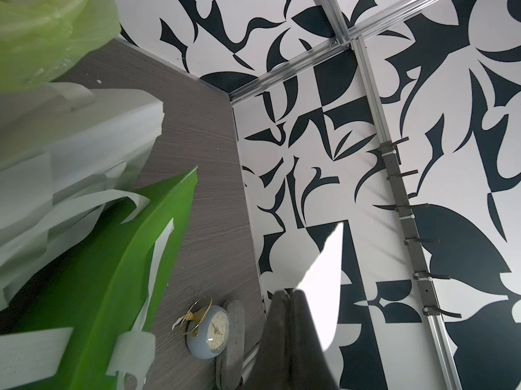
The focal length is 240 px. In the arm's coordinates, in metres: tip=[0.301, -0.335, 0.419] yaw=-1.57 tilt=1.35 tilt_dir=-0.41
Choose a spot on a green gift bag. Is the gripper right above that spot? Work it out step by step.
Green gift bag: pixel (92, 298)
Spot straight below the gripper: (70, 326)
Gap right in the picture ≈ 0.010 m
Gap up in the picture ≈ 0.018 m
Picture right, in the arm's axes = (cos(yaw), sin(yaw)) = (cos(-1.57), sin(-1.57)) = (0.001, -1.000)
Picture up, in the arm's axes = (-sin(yaw), cos(yaw)) = (1.000, 0.001)
Move = gap right × picture right + gap up × picture up = 0.010 × (0.001, -1.000) + 0.018 × (1.000, 0.001) = (0.018, -0.010) m
Target = tip + move = (0.301, -0.335) + (0.018, -0.010) = (0.319, -0.345) m
Distance to move = √(0.018² + (-0.010)²) = 0.021 m
Lined up (within 0.02 m)? 0.021 ≥ 0.02, so no
